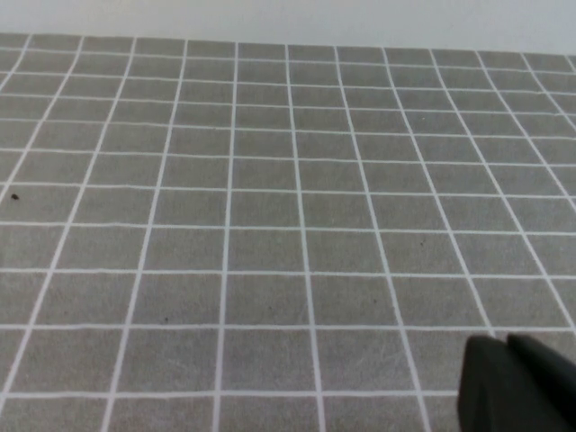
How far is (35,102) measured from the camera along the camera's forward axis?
0.462 metres

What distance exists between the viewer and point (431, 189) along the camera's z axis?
0.429 metres

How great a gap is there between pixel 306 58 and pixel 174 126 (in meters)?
0.178

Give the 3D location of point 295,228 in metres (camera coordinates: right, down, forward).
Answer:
(0.011, 0.004, 0.387)

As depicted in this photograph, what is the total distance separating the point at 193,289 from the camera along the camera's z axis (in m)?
0.323

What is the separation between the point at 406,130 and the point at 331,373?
26.8 centimetres

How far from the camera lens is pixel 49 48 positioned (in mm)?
528

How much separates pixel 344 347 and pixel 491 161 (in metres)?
0.244

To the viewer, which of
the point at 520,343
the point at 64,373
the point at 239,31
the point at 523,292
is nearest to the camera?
the point at 520,343

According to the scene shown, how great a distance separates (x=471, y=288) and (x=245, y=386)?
0.568 ft

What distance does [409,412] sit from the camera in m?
0.283

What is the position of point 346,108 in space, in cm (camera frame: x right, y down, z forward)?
(6.2, -10.6, 50.7)

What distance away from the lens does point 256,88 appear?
521 mm

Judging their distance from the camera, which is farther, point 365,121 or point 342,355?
point 365,121

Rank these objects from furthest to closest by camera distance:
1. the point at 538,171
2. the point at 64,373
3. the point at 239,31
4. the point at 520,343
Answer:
the point at 239,31
the point at 538,171
the point at 64,373
the point at 520,343

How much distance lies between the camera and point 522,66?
59.7 centimetres

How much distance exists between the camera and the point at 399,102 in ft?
1.707

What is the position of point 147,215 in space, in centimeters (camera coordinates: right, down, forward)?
(-9.1, -0.4, 37.0)

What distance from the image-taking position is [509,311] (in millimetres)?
352

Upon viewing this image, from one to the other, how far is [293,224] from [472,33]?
13.99 inches

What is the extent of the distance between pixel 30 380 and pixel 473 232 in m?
0.302

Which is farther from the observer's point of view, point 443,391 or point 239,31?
point 239,31

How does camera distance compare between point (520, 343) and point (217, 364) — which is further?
point (217, 364)
